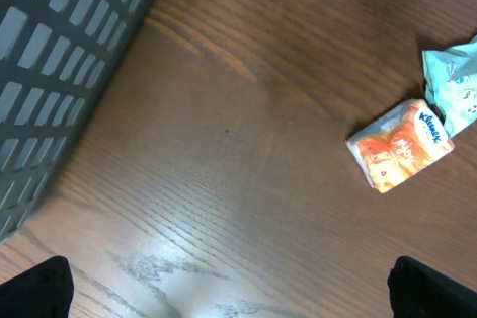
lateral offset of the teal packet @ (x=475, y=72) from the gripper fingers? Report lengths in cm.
right 20.3 cm
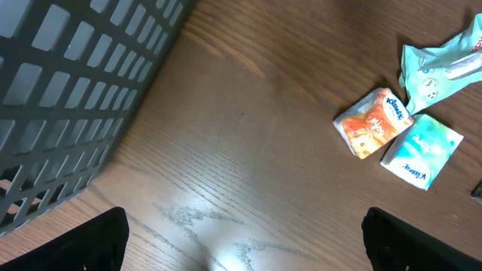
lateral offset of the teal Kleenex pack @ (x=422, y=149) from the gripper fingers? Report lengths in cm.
right 20.3 cm
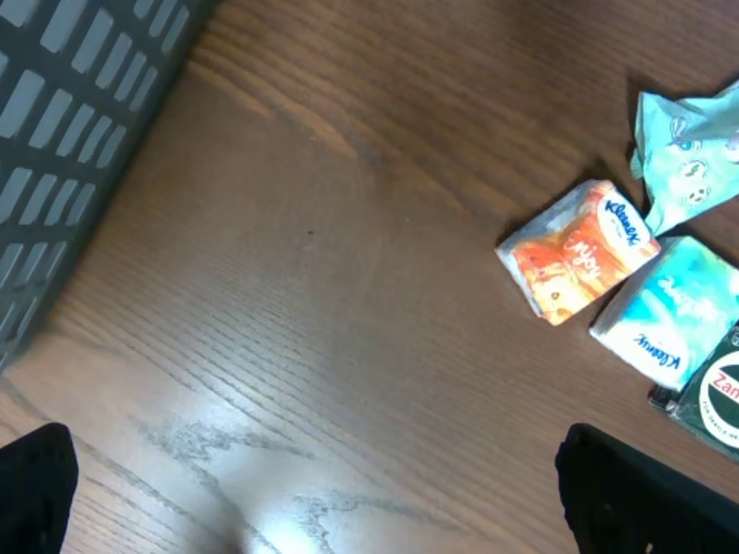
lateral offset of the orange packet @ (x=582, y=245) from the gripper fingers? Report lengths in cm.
right 14.8 cm
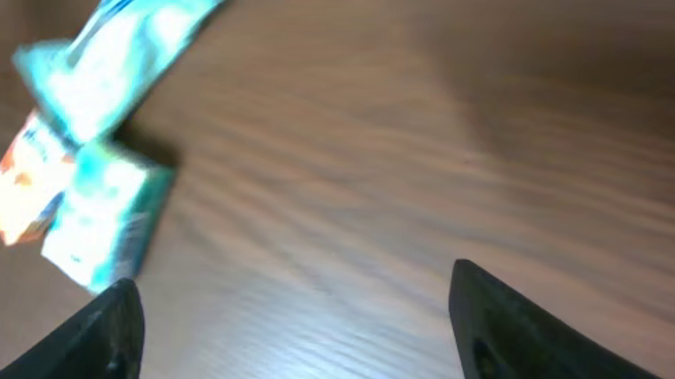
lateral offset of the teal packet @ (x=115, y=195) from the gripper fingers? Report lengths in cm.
left 9.1 cm
